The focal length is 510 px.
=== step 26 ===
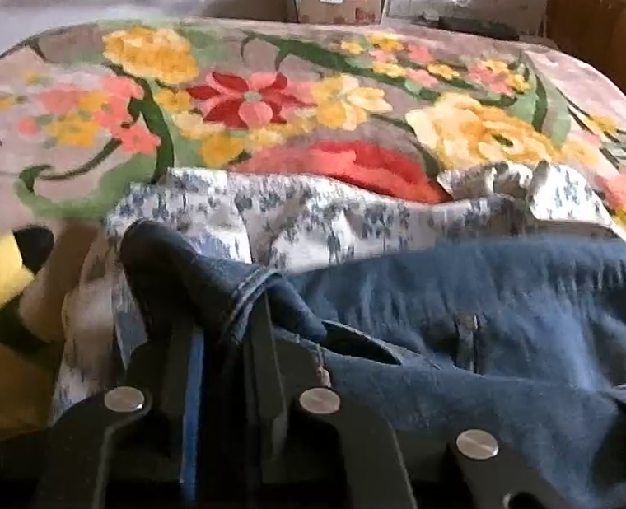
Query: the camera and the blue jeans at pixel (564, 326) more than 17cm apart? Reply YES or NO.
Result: YES
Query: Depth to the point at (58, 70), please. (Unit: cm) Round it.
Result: 78
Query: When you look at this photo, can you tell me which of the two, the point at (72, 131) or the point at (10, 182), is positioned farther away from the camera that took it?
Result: point at (72, 131)
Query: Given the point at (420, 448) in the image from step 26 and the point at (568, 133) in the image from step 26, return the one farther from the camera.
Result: point at (568, 133) in the image from step 26
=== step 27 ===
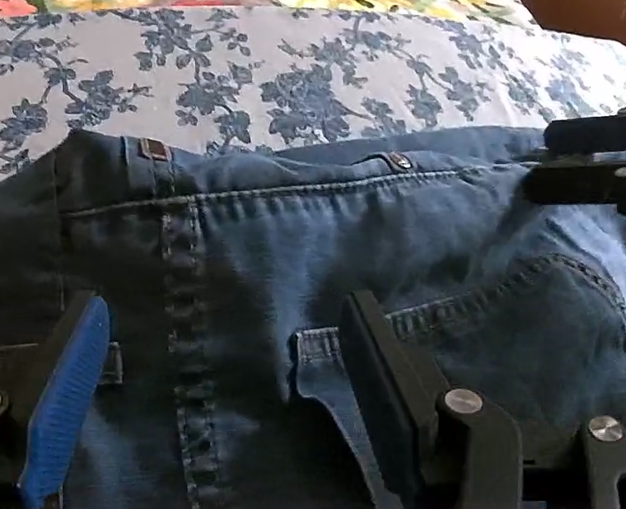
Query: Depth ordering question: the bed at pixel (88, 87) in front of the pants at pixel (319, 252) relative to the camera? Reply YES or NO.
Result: NO
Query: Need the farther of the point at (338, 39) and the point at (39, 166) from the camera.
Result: point at (338, 39)
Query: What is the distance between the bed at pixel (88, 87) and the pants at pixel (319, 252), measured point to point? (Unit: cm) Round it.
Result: 16
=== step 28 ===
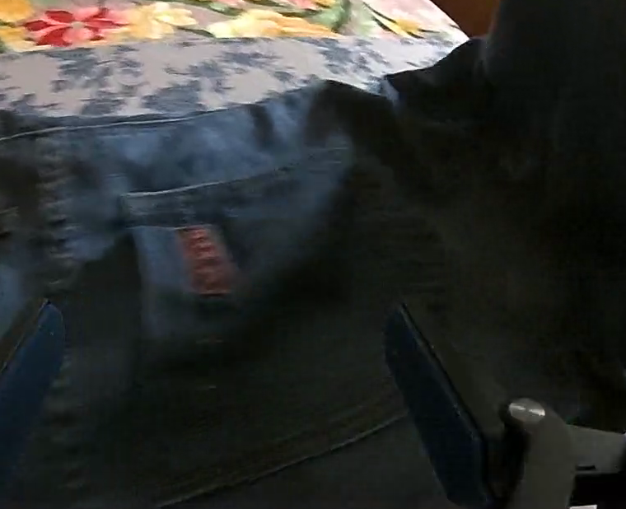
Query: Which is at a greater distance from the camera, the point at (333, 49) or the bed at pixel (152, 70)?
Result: point at (333, 49)
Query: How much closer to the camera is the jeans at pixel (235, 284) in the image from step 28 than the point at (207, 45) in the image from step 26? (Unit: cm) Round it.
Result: 75
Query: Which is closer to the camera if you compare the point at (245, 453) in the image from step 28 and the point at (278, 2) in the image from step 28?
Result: point at (245, 453) in the image from step 28
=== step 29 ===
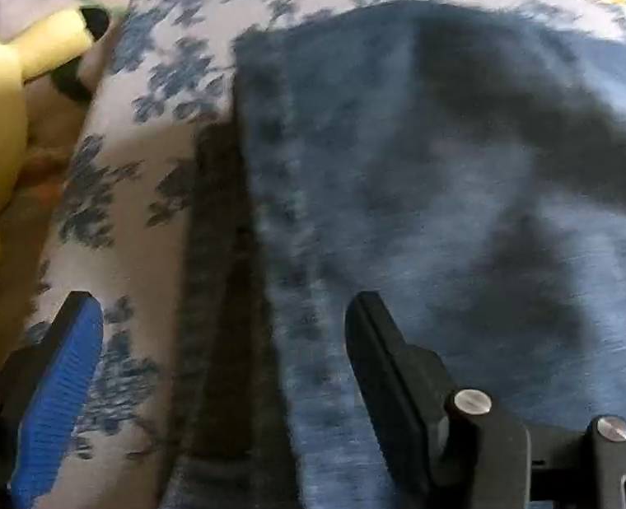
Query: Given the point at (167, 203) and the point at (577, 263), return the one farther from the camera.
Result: point at (167, 203)
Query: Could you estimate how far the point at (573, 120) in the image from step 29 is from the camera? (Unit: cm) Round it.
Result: 17
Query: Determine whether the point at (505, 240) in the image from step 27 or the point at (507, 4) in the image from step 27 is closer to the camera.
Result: point at (505, 240) in the image from step 27
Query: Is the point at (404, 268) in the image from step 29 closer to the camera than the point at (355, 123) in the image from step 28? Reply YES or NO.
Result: YES
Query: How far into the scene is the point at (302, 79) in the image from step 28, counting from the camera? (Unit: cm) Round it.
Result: 40
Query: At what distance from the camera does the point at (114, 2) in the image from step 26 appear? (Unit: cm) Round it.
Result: 149
